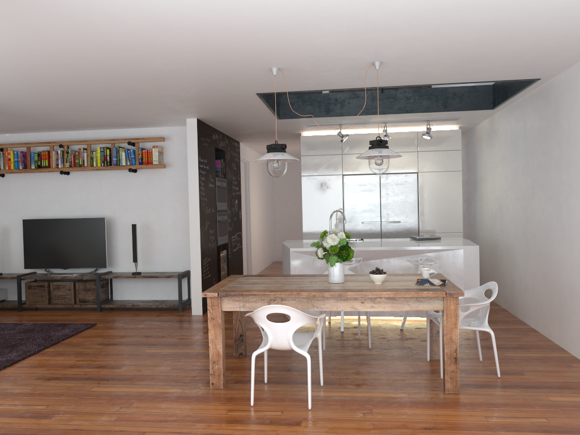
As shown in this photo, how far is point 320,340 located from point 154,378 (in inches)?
55.5

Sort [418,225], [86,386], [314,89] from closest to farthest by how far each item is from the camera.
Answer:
[86,386], [314,89], [418,225]

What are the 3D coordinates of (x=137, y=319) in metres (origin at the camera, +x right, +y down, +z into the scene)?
(-1.91, 1.27, 6.27)

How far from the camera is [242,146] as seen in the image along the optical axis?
9.07m

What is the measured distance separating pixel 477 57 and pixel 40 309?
6390 mm

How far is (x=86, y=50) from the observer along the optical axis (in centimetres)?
357

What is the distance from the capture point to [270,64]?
4.03 metres

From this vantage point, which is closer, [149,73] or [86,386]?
[86,386]

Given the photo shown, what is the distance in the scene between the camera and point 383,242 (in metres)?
6.09

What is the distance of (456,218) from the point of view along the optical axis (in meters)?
7.49

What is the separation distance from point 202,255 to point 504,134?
4.08 metres

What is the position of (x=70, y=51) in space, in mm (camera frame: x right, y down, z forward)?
(-1568, -1183, 3588)

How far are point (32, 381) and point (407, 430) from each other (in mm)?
2981

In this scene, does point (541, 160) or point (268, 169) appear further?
point (541, 160)

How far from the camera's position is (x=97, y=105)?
5450 millimetres

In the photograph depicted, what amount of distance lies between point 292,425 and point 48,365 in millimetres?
2540

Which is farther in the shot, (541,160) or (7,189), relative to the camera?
(7,189)

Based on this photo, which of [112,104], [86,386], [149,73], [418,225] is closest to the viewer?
[86,386]

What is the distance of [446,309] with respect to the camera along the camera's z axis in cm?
358

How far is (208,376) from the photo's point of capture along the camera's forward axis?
4.08 m

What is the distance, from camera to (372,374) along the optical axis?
4026mm

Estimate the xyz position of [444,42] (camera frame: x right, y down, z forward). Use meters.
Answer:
(1.10, -1.25, 3.58)

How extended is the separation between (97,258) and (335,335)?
11.9 feet
